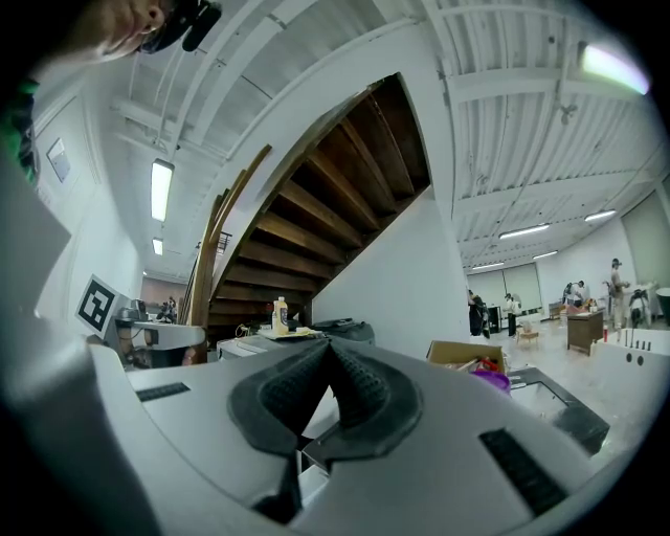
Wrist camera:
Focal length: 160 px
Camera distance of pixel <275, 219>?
It's 112.3 cm away.
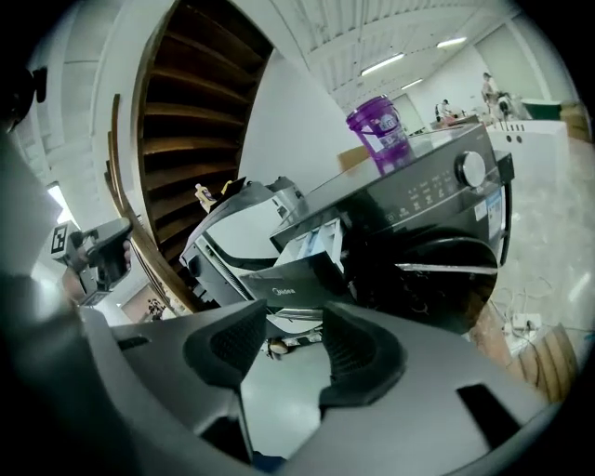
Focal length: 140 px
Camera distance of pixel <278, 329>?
It's 76.5 cm away.
